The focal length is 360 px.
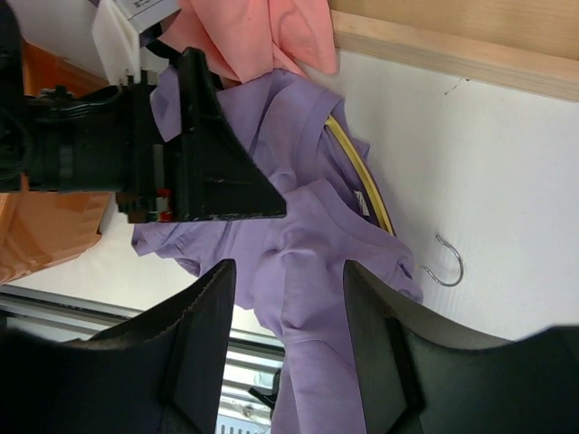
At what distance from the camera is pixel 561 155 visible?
13.54 inches

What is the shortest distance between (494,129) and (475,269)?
0.476ft

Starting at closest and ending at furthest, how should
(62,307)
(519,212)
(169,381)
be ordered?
1. (169,381)
2. (519,212)
3. (62,307)

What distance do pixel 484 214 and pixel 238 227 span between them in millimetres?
257

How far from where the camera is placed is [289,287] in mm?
301

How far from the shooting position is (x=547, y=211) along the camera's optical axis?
0.351 m

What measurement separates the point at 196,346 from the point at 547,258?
389 millimetres

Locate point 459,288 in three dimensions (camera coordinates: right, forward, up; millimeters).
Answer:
(178, 377, -73)

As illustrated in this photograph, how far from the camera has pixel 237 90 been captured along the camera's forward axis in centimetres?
36.2

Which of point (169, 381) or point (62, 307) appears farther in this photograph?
point (62, 307)

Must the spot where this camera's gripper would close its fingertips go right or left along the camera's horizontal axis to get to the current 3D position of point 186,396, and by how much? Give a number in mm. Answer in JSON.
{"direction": "left", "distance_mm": 23}

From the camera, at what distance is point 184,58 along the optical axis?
0.204m

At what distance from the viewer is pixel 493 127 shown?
35.4cm

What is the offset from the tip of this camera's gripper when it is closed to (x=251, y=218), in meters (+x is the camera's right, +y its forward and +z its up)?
(-0.027, 0.096, 0.021)

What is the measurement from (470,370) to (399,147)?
1.160 feet

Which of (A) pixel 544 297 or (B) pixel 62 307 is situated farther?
(B) pixel 62 307

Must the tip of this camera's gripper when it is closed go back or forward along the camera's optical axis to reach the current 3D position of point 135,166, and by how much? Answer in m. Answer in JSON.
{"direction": "forward", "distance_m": 0.061}

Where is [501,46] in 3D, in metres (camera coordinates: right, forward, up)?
(0.180, 0.302, 0.150)

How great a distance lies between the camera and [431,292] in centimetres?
38.4

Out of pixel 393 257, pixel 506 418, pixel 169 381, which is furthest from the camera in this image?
pixel 393 257

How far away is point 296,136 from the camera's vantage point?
35.9 centimetres

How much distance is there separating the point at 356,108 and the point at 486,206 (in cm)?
16.9

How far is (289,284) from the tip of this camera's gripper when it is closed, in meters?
0.157

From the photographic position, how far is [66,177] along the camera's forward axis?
0.203 metres

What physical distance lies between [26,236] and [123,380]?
355mm

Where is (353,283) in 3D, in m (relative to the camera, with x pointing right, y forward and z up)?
(0.021, 0.127, -0.022)

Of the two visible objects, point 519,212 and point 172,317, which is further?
point 519,212
